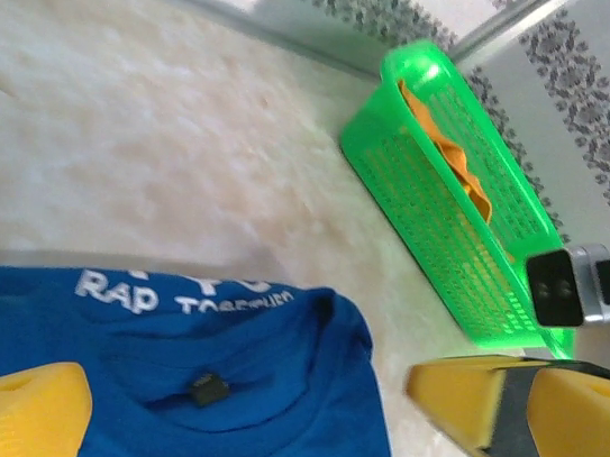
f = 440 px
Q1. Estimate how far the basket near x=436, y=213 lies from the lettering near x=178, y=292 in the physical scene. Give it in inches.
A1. About 11 inches.

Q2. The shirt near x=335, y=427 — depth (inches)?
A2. About 10 inches.

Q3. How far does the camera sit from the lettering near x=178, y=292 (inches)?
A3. About 9 inches.

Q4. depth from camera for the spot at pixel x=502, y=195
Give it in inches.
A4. About 25 inches.

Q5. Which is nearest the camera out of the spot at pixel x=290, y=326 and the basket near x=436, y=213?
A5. The spot at pixel x=290, y=326.

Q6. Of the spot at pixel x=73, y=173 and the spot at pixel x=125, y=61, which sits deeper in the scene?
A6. The spot at pixel x=125, y=61.

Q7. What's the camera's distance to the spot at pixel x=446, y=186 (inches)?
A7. About 16 inches.

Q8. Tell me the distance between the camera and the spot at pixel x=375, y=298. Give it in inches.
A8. About 16 inches.

